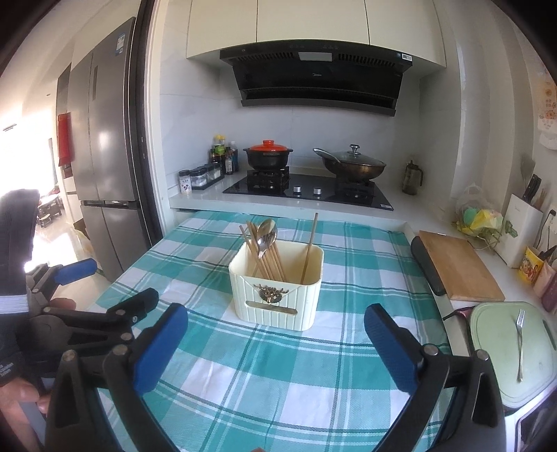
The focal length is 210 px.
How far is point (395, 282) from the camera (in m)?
0.496
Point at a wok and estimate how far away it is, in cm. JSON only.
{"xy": [352, 165], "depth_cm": 81.8}
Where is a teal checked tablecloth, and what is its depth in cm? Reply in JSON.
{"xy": [216, 243], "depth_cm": 66.7}
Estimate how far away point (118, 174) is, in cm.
84.6
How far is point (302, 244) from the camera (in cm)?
43.6
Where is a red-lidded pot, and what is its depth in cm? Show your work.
Position in the image: (268, 156)
Edges: (247, 155), (289, 154)
Size in pixels = sqrt((289 - 247)^2 + (155 - 154)^2) = 42 px
True size ≈ 20.4 cm
Depth = focal length * true size / size in pixels = 210 * 20.4 / 42 = 102.0 cm
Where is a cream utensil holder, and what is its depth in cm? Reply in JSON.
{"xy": [277, 294], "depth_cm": 34.7}
